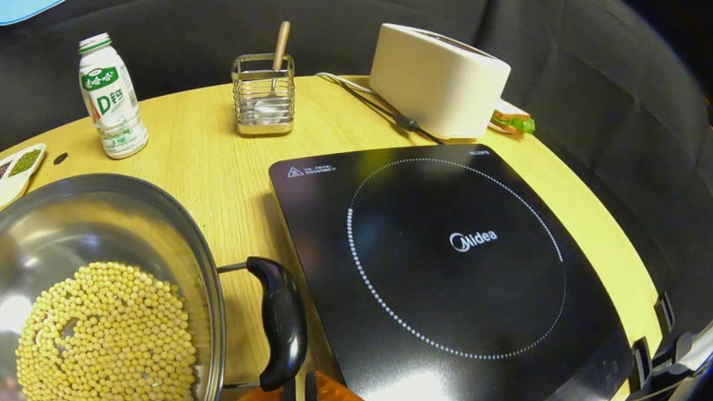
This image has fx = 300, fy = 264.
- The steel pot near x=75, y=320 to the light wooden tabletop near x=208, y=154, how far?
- 25.9cm
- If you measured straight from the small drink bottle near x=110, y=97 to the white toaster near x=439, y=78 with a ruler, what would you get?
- 40.6cm
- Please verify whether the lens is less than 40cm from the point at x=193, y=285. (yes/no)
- Yes
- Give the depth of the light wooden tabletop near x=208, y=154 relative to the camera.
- 32.4cm
